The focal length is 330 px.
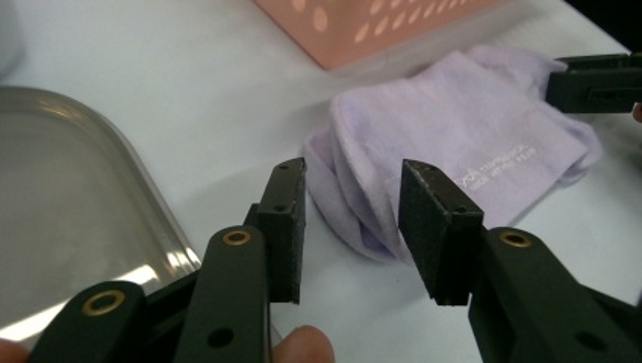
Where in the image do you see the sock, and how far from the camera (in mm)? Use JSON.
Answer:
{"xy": [456, 127], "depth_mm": 155}

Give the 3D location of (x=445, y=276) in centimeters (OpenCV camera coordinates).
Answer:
(2.9, 2.2, 7.5)

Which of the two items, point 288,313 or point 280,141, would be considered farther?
point 280,141

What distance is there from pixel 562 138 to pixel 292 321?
0.159 metres

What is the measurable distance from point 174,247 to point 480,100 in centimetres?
15.8

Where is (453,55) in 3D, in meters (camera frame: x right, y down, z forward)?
(0.073, -0.070, 0.181)

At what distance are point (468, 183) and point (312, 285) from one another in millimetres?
78

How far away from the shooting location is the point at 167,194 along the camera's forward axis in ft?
0.365

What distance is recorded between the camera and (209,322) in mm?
50

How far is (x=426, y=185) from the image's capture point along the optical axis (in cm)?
8.3

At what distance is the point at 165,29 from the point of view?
148 millimetres

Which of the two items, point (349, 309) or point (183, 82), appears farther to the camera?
point (183, 82)

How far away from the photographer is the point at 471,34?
0.235 meters

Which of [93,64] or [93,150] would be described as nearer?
[93,150]

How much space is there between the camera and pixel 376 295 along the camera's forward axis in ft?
0.382

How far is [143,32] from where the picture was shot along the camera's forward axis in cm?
14.3

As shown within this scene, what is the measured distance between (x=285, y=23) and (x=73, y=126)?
106 millimetres

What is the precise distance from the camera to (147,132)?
0.120 metres
